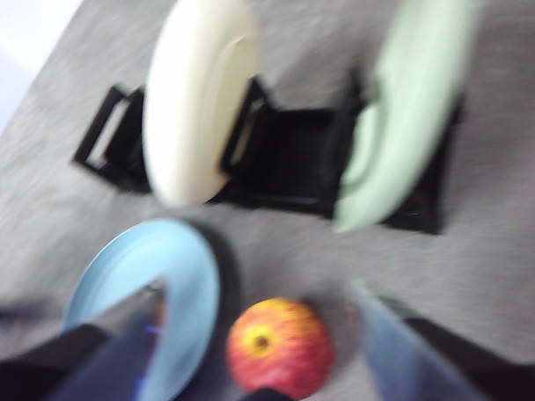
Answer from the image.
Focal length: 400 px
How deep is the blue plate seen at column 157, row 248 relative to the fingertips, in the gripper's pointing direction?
Approx. 28.4 centimeters
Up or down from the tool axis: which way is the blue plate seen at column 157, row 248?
Down
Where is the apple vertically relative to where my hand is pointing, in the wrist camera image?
10.8 centimeters down
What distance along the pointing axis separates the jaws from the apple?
Approx. 10.0 centimeters
